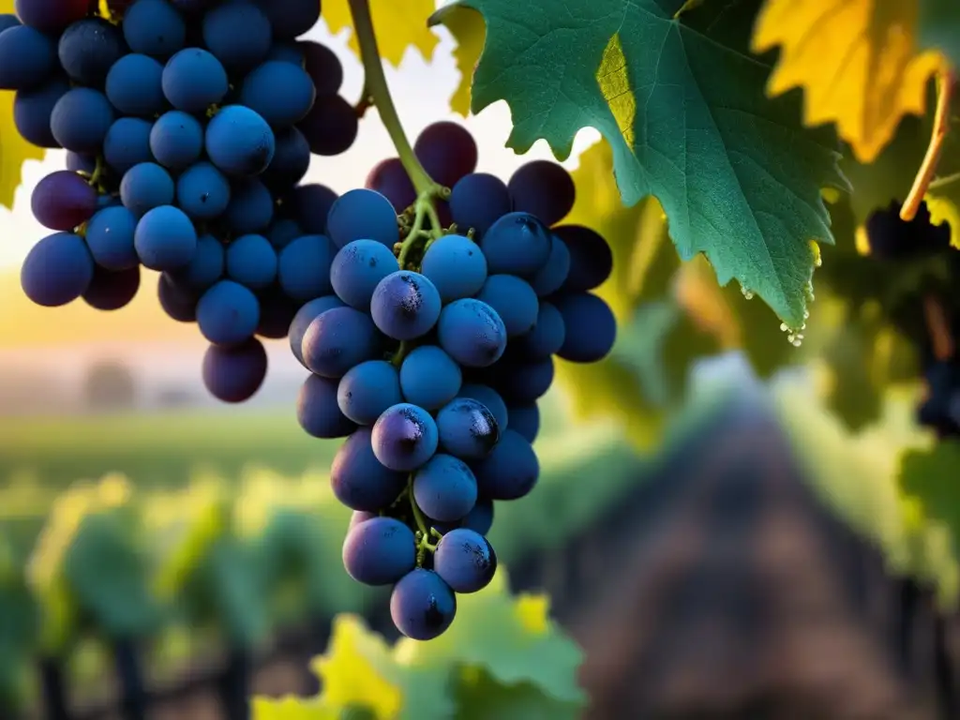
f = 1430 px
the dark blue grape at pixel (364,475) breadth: 1.7 cm
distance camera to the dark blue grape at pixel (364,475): 32.1 cm
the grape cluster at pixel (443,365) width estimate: 7.1 cm
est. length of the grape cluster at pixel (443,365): 11.2 cm
